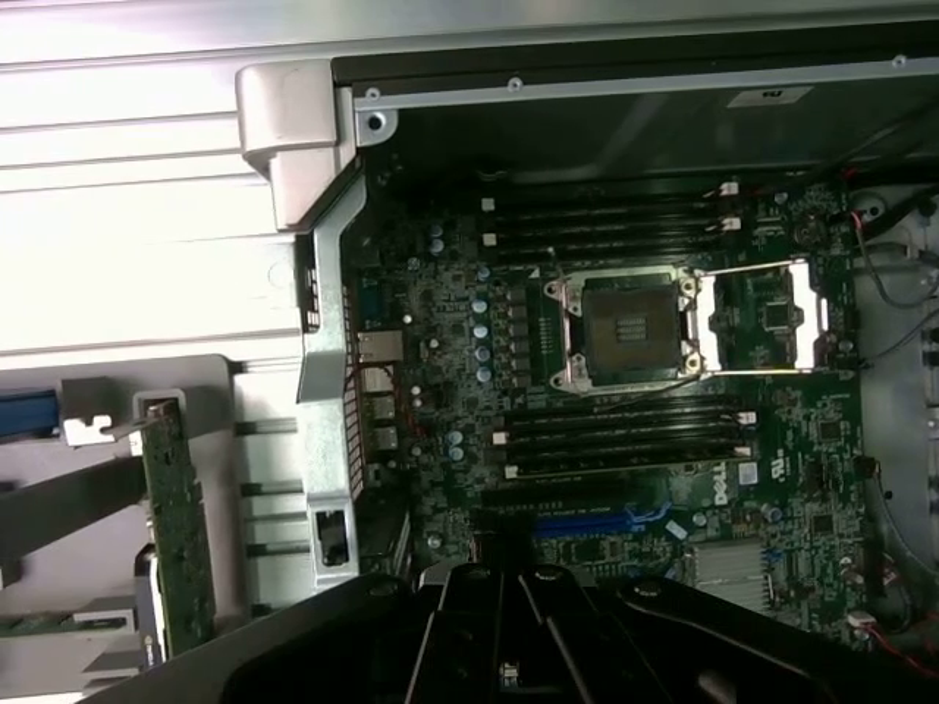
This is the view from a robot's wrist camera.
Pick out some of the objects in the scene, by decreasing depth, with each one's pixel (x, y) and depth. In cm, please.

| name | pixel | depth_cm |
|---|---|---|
| green circuit board | [773, 525] | 35.9 |
| black RAM slot | [589, 437] | 35.2 |
| green circuit board | [41, 622] | 35.1 |
| black RAM slot | [663, 226] | 35.0 |
| black RAM slot | [611, 238] | 35.0 |
| black RAM slot | [536, 255] | 35.0 |
| black RAM slot | [545, 468] | 34.8 |
| green circuit board | [173, 489] | 31.1 |

